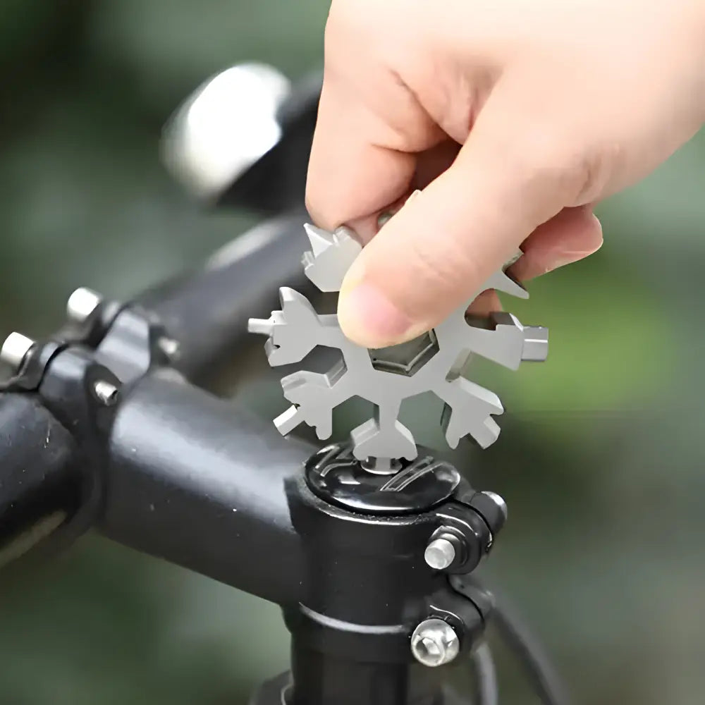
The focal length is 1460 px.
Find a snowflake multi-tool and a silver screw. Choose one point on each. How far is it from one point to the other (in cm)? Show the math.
Snowflake multi-tool: pixel (390, 362), depth ≈ 30.9 cm
Silver screw: pixel (434, 643), depth ≈ 30.7 cm
Gap across the image ≈ 6.0 cm
Depth gap = 30.9 - 30.7 = 0.2 cm
Total distance = √(gap across the image² + depth gap²) = √(6.0² + 0.2²) = 6.0 cm
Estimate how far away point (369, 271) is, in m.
0.290
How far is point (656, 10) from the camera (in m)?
0.278
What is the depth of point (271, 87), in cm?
43.3
